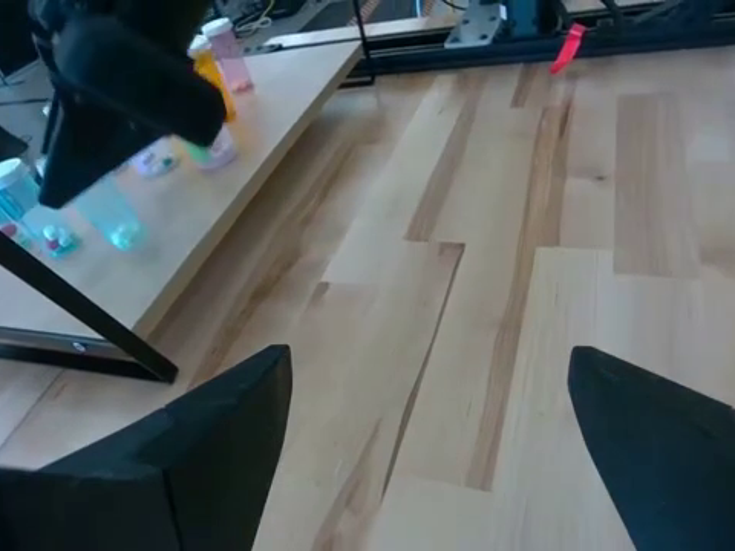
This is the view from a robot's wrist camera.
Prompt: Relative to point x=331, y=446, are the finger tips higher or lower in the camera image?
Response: In the camera image, the finger tips appear higher than point x=331, y=446.

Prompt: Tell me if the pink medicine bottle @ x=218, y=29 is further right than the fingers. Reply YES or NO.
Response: NO.

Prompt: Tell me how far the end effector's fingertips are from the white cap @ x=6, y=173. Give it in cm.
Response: Something like 31.5 centimeters.

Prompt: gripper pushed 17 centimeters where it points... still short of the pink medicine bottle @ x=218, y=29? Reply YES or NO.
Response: YES.

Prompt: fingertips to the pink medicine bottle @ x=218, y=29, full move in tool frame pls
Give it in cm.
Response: It's 16.3 centimeters left, 11.6 centimeters up and 39.6 centimeters forward in the gripper's frame.

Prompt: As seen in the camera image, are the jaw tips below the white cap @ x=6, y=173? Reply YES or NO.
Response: YES.

